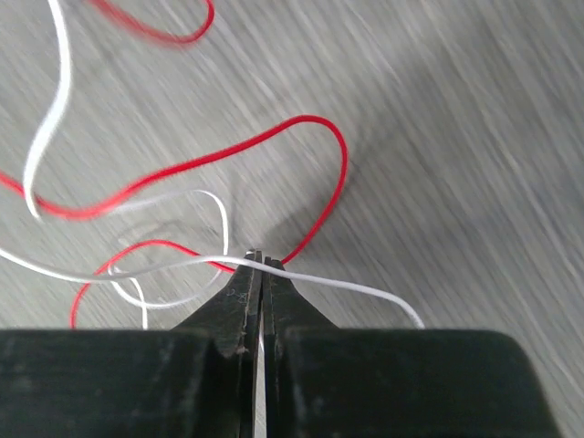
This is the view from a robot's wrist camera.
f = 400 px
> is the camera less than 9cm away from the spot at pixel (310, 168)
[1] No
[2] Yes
[1]
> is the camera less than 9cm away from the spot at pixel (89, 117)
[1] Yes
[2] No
[2]
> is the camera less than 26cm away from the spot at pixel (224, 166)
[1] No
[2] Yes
[2]
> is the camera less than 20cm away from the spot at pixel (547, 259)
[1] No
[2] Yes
[2]
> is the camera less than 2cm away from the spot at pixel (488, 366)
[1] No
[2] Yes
[1]
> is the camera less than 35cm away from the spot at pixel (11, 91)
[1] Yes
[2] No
[1]
